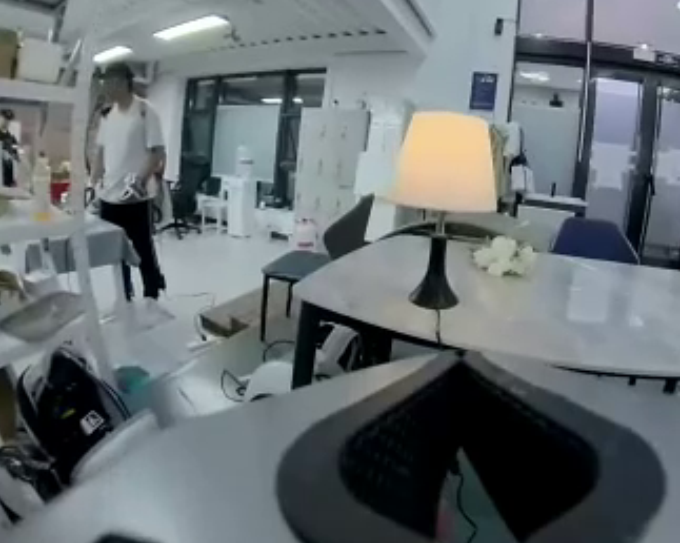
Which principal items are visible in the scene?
The scene contains tables, chairs, a lit lamp, white flowers, shelving, a water dispenser, lockers, a backpack-like bag and a standing person.
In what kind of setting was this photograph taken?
The photograph was taken in a bright indoor room that resembles an office or workshop.
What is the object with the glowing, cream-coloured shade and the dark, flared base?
It is a table lamp.
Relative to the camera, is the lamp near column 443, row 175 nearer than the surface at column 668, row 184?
yes
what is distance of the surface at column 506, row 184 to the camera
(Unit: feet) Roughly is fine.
9 feet
